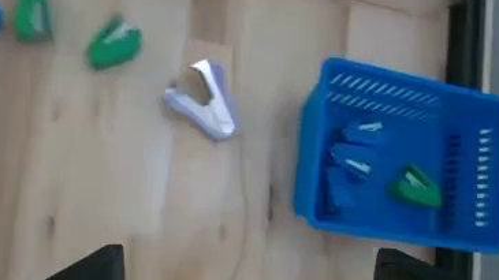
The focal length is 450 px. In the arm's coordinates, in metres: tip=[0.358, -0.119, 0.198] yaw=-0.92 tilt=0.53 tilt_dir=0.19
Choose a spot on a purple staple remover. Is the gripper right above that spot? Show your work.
Purple staple remover: at (213, 116)
Spot straight below the gripper: (150, 248)
Offset right in the image ≈ 0.041 m
Offset up in the image ≈ 0.093 m
Image right, in the arm's axes = (cos(yaw), sin(yaw)) = (cos(-0.92), sin(-0.92)) = (0.606, -0.796)
Image up, in the arm's axes = (-sin(yaw), cos(yaw)) = (0.796, 0.606)
Move = offset right · image right + offset up · image up = 0.041 · (0.606, -0.796) + 0.093 · (0.796, 0.606) = (0.099, 0.024) m
New position = tip + move = (0.358, -0.119) + (0.099, 0.024) = (0.457, -0.095) m
Distance to move = √(0.099² + 0.024²) = 0.102 m
Lined up (within 0.02 m)? 0.102 ≥ 0.02, so no
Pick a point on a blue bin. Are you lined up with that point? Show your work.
Blue bin: at (447, 123)
Spot straight below the gripper: (150, 248)
Offset right in the image ≈ 0.235 m
Offset up in the image ≈ 0.101 m
Image right, in the arm's axes = (cos(yaw), sin(yaw)) = (cos(-0.92), sin(-0.92)) = (0.606, -0.796)
Image up, in the arm's axes = (-sin(yaw), cos(yaw)) = (0.796, 0.606)
Move = offset right · image right + offset up · image up = 0.235 · (0.606, -0.796) + 0.101 · (0.796, 0.606) = (0.223, -0.126) m
New position = tip + move = (0.358, -0.119) + (0.223, -0.126) = (0.581, -0.245) m
Distance to move = √(0.223² + (-0.126)²) = 0.256 m
Lined up (within 0.02 m)? 0.256 ≥ 0.02, so no
